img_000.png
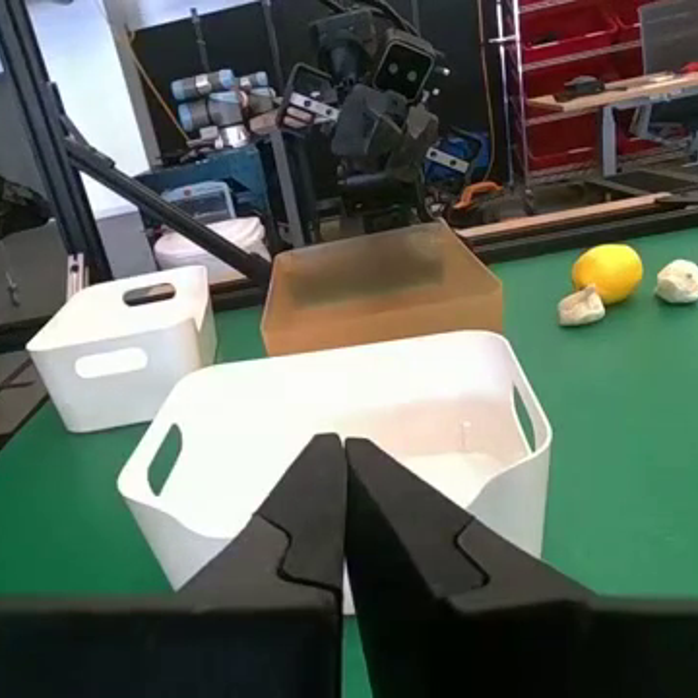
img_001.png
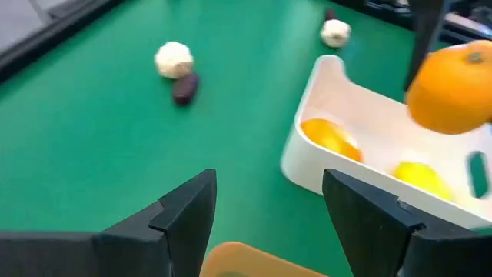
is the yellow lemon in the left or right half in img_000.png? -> right
